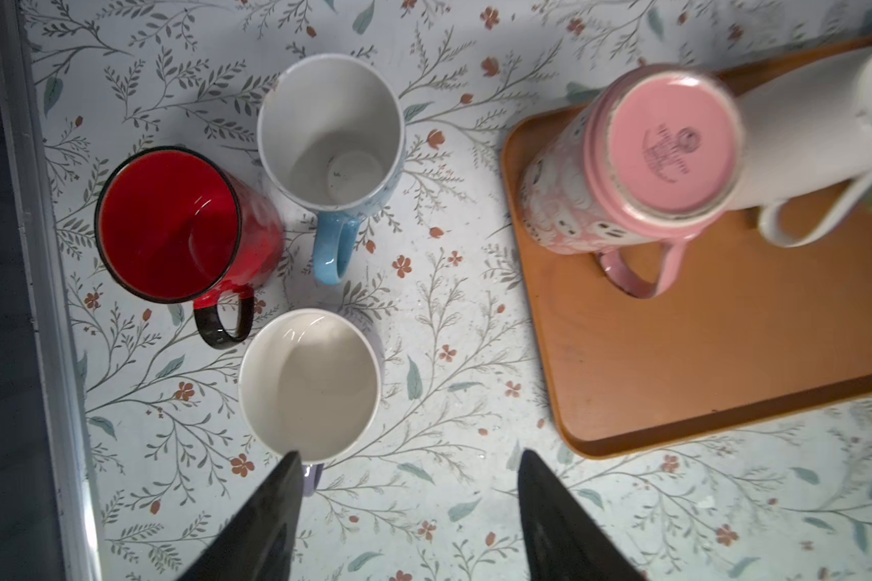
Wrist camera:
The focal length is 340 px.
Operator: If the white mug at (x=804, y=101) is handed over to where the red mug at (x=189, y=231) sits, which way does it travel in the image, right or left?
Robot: left
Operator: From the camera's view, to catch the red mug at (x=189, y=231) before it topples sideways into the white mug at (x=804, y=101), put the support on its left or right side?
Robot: right
